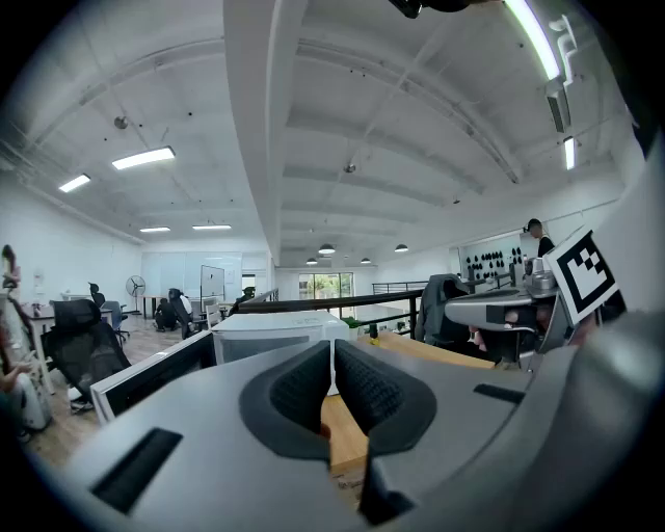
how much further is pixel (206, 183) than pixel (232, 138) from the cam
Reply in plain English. Pixel (206, 183) sits deeper in the scene than pixel (232, 138), by 0.98 meters.
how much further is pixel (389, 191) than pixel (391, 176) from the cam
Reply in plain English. Pixel (389, 191) sits deeper in the scene than pixel (391, 176), by 0.73 meters.
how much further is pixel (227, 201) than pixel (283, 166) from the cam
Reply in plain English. Pixel (227, 201) sits deeper in the scene than pixel (283, 166), by 0.95 meters.
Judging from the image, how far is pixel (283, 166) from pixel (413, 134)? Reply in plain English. The straight-line distance between pixel (283, 166) and pixel (413, 134) is 2.86 meters.
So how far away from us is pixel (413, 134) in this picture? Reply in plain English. The estimated depth of pixel (413, 134) from the camera is 2.36 meters.
